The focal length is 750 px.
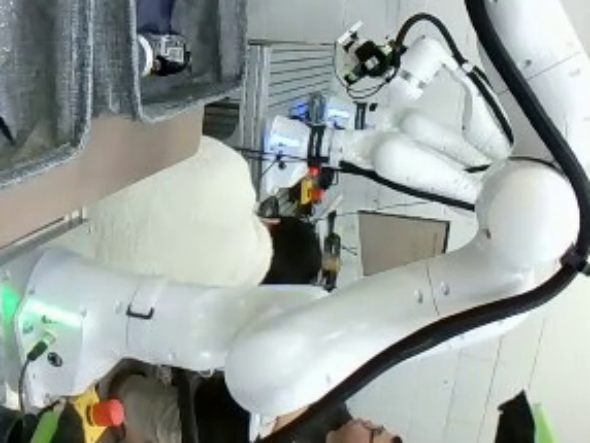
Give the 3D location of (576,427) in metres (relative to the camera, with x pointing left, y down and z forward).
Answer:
(-1.553, 1.120, 3.806)

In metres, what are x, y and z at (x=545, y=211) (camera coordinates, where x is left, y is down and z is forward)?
(-0.240, -0.010, 0.691)

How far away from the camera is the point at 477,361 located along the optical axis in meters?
3.837

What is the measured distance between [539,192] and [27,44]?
0.481 m

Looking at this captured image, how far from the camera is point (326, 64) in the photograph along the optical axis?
101.01 inches

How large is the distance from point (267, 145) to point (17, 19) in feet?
4.665

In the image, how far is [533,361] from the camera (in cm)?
376.9

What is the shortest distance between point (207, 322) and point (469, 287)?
313mm

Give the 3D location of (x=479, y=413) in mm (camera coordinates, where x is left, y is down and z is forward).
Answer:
(-1015, 1040, 3915)

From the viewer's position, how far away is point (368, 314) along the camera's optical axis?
2.652ft

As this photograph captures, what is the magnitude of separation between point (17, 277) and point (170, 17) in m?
0.374

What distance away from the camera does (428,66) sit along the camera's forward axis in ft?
6.129

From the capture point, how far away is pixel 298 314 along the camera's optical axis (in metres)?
0.839

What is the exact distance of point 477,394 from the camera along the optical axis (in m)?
3.884

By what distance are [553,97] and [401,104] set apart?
1.557 meters

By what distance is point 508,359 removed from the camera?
3.797 metres

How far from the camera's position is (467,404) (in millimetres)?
3919

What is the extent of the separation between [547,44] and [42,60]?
0.466 metres
